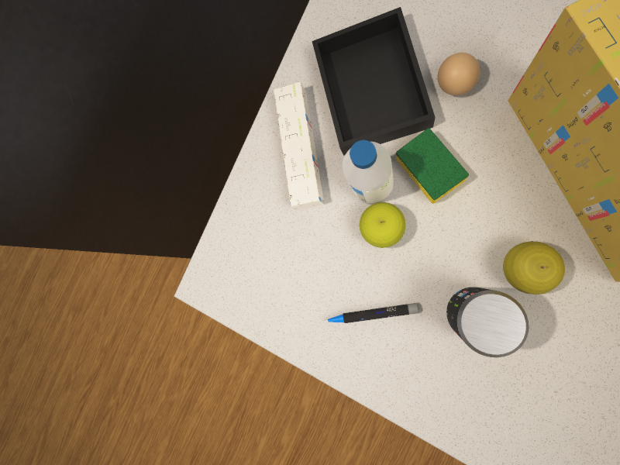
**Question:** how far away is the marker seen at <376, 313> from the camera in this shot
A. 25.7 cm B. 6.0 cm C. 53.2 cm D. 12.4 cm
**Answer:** C

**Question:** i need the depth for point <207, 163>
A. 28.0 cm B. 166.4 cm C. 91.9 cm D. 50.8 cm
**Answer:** C

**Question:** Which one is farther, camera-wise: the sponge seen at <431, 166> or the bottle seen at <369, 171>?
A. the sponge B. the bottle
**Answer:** A

